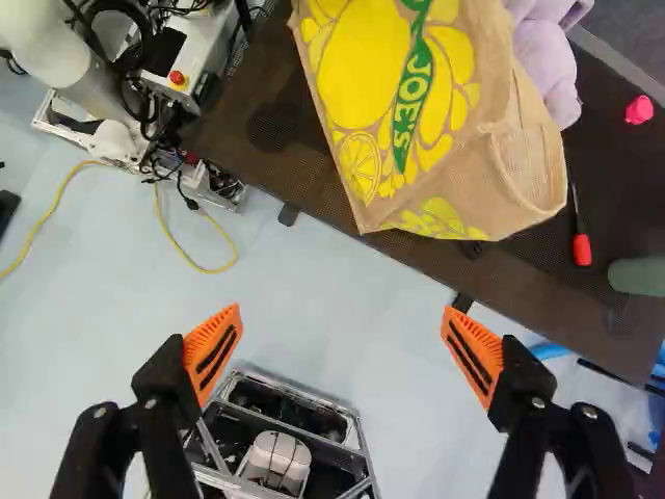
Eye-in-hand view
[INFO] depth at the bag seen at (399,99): 32 centimeters
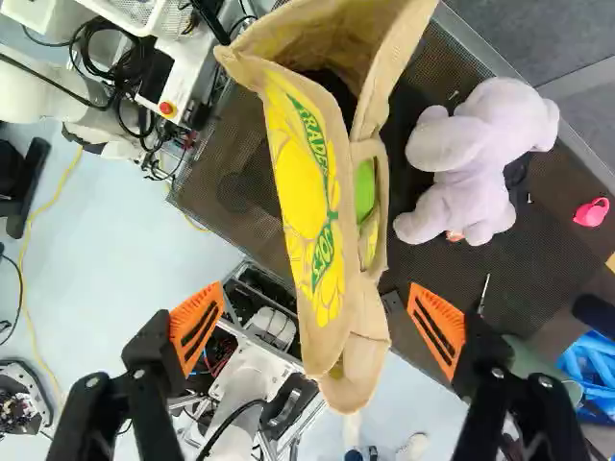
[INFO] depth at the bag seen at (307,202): 39 centimeters
